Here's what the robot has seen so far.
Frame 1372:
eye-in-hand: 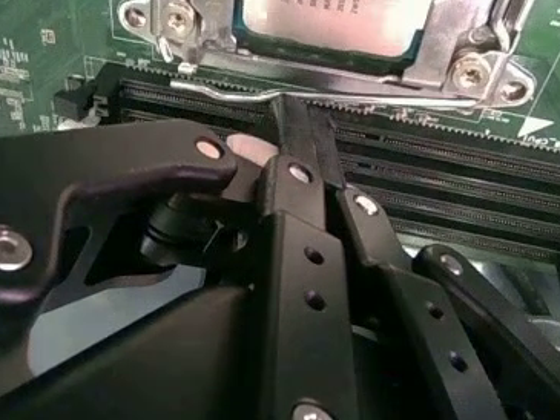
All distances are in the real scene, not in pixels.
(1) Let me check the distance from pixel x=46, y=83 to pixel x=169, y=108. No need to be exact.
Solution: Around 4cm, point to point.
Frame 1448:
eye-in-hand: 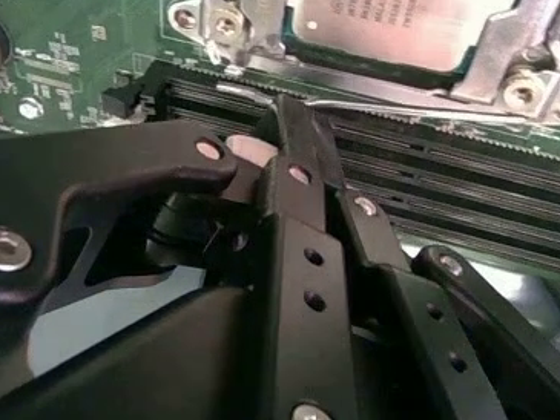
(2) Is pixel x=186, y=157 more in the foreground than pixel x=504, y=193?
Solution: yes
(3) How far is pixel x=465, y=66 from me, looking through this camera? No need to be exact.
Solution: Estimated at 14cm.
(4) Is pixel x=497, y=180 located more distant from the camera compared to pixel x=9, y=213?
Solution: yes
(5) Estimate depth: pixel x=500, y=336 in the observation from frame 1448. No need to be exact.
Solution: Depth: 11cm.
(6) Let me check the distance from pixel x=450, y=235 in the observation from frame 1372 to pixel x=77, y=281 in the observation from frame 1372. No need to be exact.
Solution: Somewhere around 12cm.
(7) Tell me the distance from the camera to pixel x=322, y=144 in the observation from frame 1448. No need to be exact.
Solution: Around 14cm.
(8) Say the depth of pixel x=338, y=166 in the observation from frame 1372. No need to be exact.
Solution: About 14cm from the camera.
